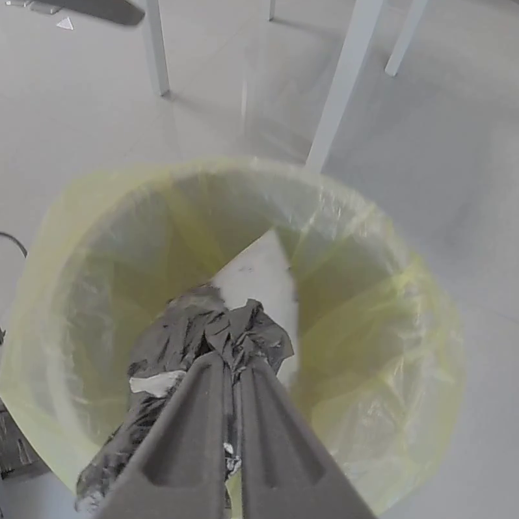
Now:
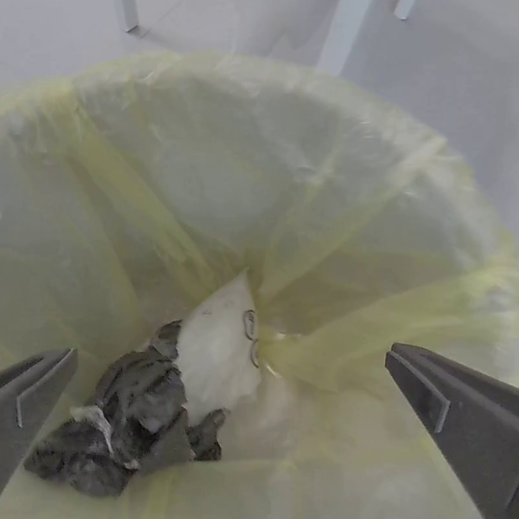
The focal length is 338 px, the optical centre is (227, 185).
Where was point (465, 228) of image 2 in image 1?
[388, 252]
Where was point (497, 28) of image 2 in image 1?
[482, 74]
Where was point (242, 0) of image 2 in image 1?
[255, 65]
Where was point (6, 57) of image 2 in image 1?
[55, 116]
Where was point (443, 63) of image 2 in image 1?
[429, 113]
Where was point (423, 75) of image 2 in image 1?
[410, 126]
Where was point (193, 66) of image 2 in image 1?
[237, 164]
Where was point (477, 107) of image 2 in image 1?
[458, 150]
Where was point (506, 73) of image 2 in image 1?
[487, 116]
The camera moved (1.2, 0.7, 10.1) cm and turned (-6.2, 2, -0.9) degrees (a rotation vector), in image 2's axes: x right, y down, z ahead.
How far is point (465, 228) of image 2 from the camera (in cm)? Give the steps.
In image 1: (388, 252)
Lens distortion: too large to triangulate
Depth ≈ 9.7 cm
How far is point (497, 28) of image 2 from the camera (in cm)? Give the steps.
In image 1: (482, 74)
Lens distortion: too large to triangulate
Depth ≈ 60.7 cm
